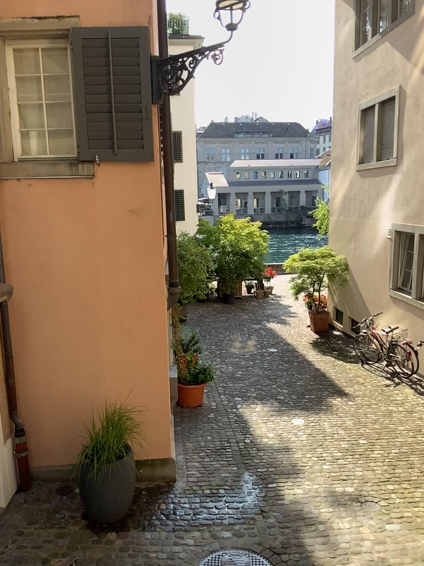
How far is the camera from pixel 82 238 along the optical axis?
486cm

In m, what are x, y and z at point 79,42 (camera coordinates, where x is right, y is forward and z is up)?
(-1.28, 4.51, 2.29)

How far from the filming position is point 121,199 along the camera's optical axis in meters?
4.80

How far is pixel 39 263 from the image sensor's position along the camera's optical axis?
489 centimetres

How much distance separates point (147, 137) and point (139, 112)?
24 cm

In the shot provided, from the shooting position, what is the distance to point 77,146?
15.4 ft

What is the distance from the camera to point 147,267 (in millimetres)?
4910

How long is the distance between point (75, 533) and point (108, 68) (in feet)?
14.6

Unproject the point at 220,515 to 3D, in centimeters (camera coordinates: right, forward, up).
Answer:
(8, 470, -234)

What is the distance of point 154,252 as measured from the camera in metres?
4.87

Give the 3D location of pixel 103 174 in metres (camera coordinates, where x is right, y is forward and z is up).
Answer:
(-1.11, 4.77, 1.08)

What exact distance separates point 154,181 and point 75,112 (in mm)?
1014

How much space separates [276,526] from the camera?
14.7ft

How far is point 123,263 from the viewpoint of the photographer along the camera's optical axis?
16.1ft

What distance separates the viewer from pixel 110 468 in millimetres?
4371
